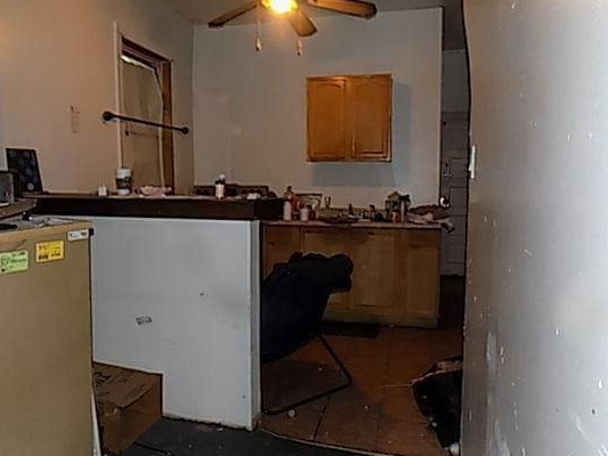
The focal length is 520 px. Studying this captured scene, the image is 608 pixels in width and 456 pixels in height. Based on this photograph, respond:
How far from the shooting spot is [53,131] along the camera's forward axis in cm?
320

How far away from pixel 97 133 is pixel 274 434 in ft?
7.88

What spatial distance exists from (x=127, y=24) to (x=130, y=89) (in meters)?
0.55

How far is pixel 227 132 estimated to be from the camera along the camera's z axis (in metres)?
5.27

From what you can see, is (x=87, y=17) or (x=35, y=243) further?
(x=87, y=17)

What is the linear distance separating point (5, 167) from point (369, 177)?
308cm

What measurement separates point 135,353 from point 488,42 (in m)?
2.20

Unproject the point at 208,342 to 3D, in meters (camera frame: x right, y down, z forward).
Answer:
(-0.48, 0.57, 2.59)

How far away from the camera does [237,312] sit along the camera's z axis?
8.27 ft

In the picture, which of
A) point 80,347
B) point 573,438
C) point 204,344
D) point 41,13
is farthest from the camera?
point 41,13

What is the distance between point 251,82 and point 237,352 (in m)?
3.32

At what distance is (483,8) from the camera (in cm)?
174

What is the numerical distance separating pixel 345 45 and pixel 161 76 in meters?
1.74

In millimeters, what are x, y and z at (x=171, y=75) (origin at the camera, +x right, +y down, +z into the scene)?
(-1242, -1430, 4867)

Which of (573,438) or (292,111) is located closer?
(573,438)

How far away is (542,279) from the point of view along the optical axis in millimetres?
925

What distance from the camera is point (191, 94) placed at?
5240 millimetres

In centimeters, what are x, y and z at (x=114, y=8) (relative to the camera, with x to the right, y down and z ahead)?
(-139, -162, 381)

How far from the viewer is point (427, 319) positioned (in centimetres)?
437

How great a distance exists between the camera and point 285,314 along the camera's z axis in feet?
8.95

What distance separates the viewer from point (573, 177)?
0.76m

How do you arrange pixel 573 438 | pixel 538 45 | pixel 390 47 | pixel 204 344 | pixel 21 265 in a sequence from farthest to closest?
pixel 390 47
pixel 204 344
pixel 21 265
pixel 538 45
pixel 573 438

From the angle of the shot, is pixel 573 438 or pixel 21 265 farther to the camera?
pixel 21 265
